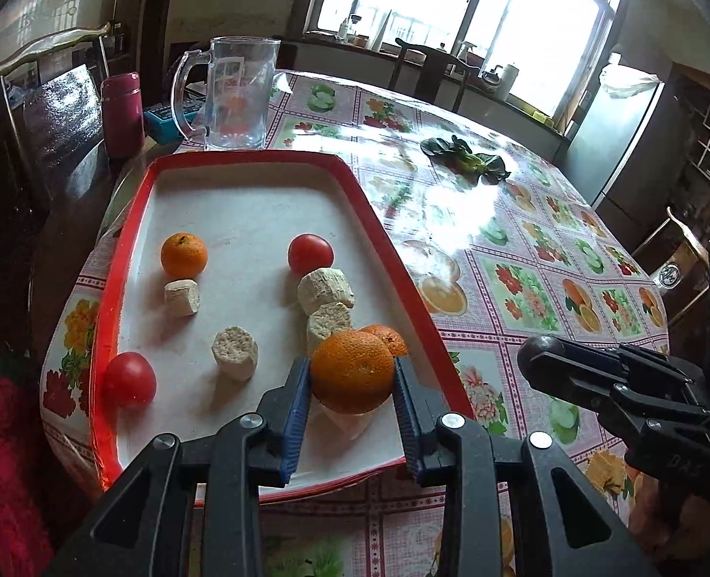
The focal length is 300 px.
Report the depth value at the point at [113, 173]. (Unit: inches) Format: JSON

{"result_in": 11.8}

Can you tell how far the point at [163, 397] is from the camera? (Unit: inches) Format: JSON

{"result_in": 5.4}

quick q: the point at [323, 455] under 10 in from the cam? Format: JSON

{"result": true}

